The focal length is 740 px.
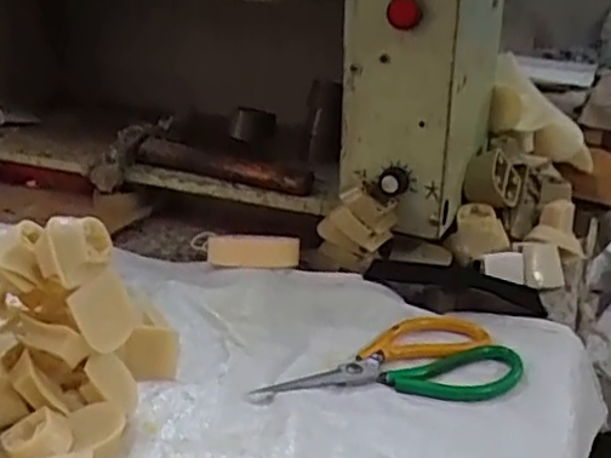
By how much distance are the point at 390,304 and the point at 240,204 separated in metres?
0.224

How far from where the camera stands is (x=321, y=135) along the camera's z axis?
826mm

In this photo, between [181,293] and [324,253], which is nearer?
[181,293]

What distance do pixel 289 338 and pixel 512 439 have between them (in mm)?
182

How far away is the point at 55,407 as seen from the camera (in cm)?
45.4

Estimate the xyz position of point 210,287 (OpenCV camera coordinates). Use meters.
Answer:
(-0.080, 0.049, 0.623)

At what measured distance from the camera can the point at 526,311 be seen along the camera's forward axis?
628 mm

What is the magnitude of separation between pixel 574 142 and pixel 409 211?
0.942 ft

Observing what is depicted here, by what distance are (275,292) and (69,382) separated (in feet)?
0.656

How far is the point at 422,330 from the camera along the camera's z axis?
585mm

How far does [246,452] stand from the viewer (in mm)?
442

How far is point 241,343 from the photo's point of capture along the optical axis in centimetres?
56.3

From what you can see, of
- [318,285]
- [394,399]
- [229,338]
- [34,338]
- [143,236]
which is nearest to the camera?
[34,338]

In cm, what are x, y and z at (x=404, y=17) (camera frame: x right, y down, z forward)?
(8.2, -17.5, 61.0)

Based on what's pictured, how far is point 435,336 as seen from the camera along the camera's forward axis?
58.0cm

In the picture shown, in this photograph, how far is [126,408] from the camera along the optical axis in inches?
18.76

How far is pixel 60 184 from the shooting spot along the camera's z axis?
89.9cm

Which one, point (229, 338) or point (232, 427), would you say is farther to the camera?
point (229, 338)

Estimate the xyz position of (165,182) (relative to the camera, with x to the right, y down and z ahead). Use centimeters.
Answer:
(-15.0, -5.0, 79.2)

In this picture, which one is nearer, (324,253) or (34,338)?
(34,338)

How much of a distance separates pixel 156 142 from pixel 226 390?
1.233ft

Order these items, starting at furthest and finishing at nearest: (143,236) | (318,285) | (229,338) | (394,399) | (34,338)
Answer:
(143,236), (318,285), (229,338), (394,399), (34,338)

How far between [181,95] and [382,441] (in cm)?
68.8
